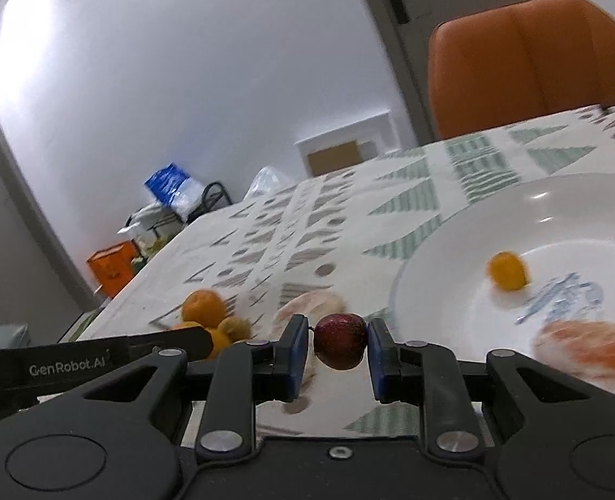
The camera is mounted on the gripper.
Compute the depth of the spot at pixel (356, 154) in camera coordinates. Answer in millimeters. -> Around 1720 mm
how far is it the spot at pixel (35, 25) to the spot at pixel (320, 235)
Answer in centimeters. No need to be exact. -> Around 254 cm
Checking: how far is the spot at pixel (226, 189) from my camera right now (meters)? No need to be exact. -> Around 2.03 m
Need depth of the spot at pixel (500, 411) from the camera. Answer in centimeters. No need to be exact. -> Around 7 cm
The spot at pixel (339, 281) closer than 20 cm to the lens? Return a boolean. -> False
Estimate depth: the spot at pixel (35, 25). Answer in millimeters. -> Around 1746 mm
